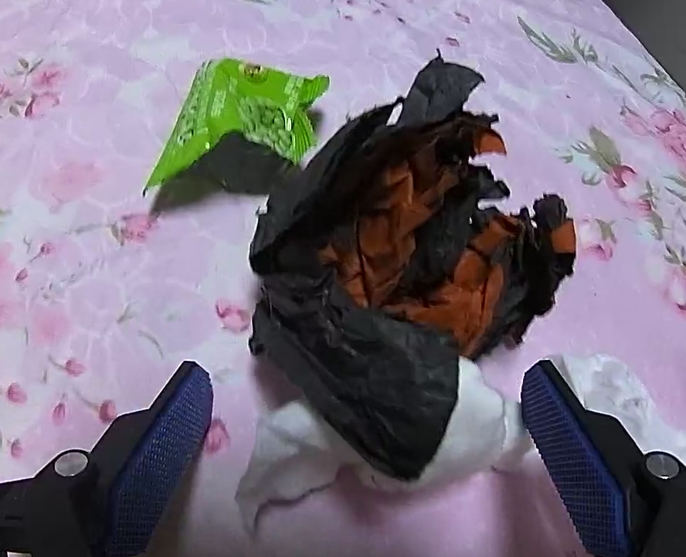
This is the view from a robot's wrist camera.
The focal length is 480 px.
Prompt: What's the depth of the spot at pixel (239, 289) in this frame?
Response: 13.5 cm.

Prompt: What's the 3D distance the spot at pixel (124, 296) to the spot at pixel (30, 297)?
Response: 3.1 cm.

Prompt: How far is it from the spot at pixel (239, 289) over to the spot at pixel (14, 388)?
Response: 7.3 cm.

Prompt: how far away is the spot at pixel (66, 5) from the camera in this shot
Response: 18.2 cm.

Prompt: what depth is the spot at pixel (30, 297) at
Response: 11.9 cm.

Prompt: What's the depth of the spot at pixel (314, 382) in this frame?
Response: 8.3 cm.

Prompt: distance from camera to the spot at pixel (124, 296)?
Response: 12.6 cm.

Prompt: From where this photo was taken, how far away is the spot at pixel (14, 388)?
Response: 10.6 cm.

